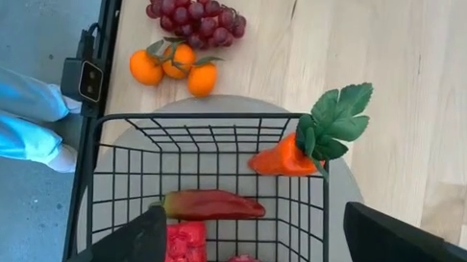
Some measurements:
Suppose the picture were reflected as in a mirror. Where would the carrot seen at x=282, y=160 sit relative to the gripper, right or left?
left
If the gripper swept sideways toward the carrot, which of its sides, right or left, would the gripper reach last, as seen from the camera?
right
